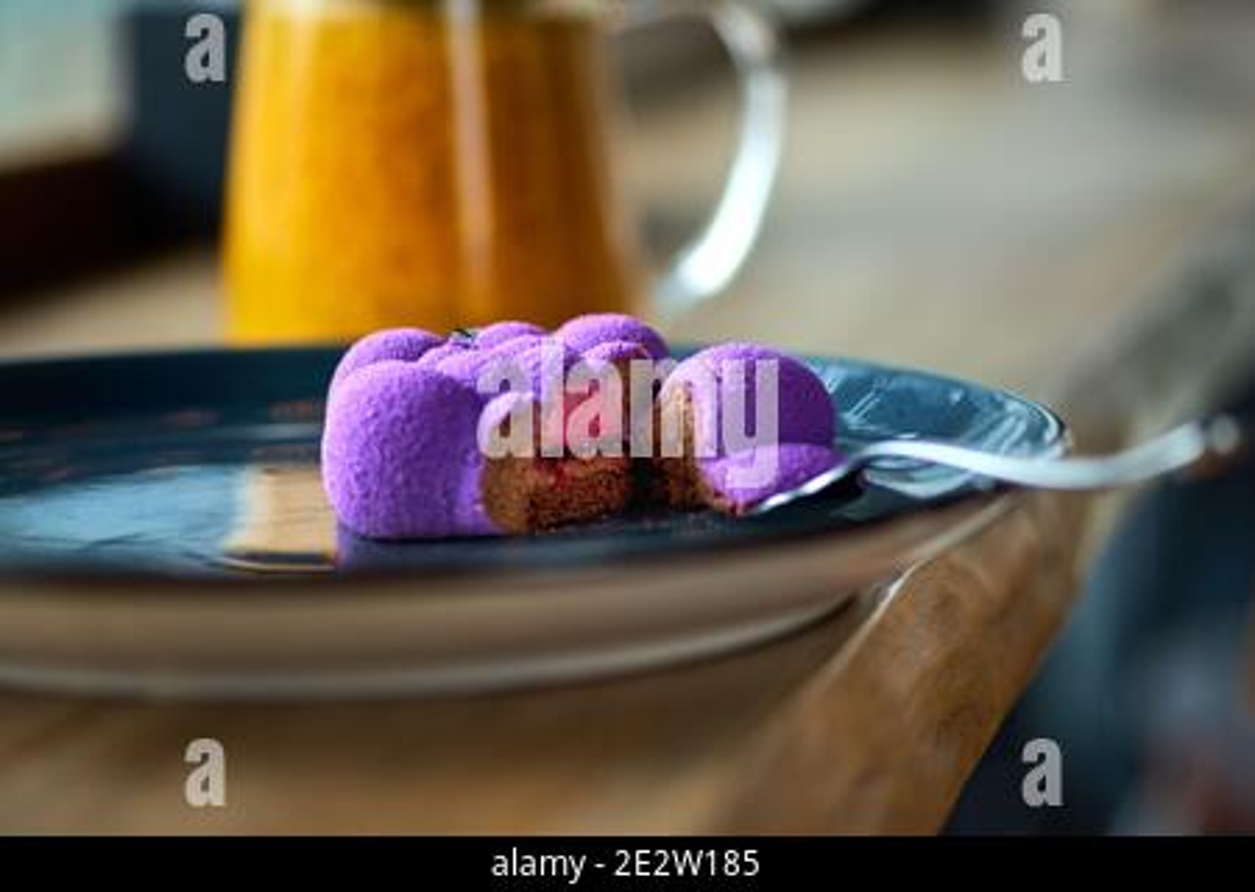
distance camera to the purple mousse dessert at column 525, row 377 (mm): 660
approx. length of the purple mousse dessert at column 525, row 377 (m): 0.097
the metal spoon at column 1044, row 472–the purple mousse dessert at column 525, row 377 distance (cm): 10.2
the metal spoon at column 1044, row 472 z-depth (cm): 62.7
